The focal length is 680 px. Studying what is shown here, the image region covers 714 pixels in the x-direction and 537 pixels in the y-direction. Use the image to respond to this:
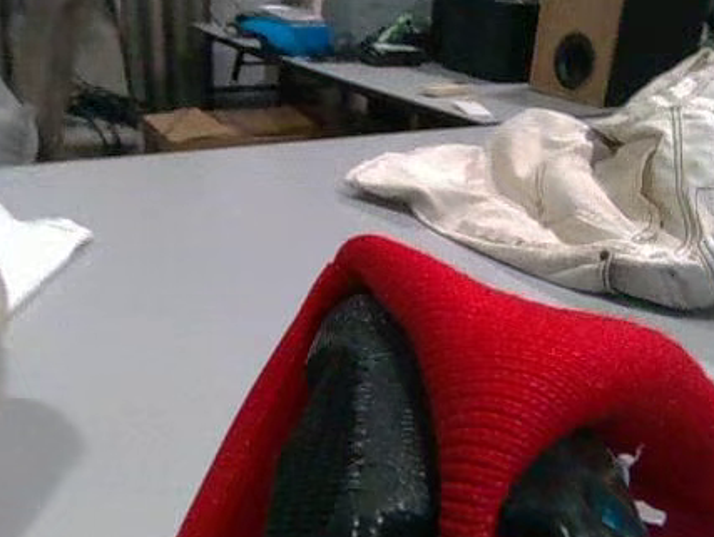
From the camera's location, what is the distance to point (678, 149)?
631mm

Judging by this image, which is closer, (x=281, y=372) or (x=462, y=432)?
(x=462, y=432)

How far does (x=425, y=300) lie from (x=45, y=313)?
18.45 inches

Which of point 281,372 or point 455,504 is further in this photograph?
point 281,372

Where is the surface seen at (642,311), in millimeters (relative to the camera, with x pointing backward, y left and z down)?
(-530, -226, 35)

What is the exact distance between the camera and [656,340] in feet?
0.236

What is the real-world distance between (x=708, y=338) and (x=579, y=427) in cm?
49.5

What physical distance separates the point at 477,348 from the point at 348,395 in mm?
13

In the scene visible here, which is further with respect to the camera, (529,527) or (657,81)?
(657,81)

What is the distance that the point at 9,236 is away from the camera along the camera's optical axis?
1.891 feet

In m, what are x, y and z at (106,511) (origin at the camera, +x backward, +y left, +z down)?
(-0.318, 0.117, 0.114)

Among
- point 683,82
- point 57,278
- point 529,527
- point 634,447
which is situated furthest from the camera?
point 683,82

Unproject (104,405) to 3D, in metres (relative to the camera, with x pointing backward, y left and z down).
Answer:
(-0.390, 0.144, 0.079)

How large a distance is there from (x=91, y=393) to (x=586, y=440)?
1.256 ft

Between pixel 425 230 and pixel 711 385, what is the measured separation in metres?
0.588

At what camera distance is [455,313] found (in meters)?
0.066

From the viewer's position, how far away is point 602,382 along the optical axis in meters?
0.064

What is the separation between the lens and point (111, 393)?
39.9 cm

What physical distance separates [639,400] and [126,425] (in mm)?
353

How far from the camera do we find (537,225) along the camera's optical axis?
2.187ft

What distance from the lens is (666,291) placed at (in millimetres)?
522

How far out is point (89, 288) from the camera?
51.7 centimetres

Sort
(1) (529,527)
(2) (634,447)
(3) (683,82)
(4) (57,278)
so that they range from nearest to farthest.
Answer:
(1) (529,527) < (2) (634,447) < (4) (57,278) < (3) (683,82)
